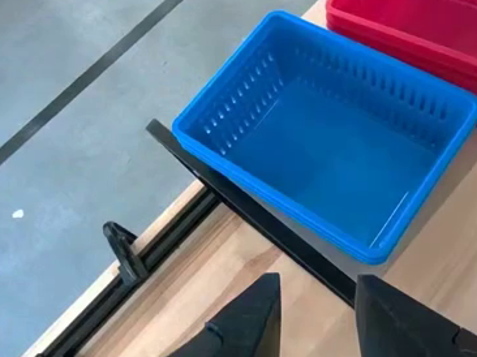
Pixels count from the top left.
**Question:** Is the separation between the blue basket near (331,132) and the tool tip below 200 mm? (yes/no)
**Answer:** no

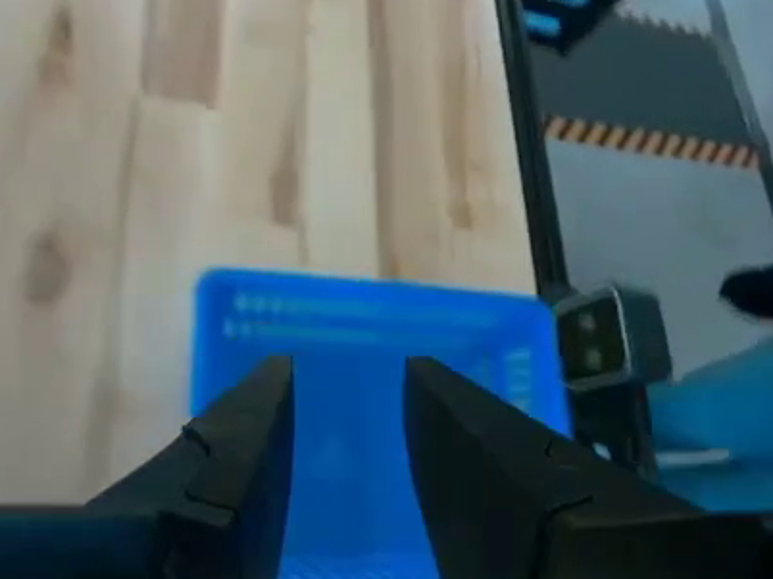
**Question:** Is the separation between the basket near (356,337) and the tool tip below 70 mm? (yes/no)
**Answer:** no

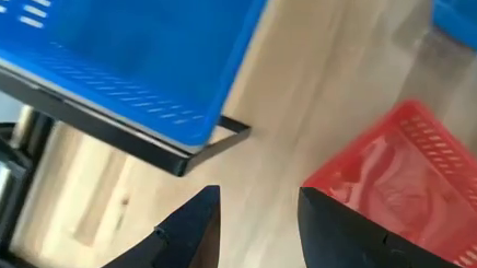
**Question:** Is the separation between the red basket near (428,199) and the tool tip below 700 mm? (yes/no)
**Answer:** yes

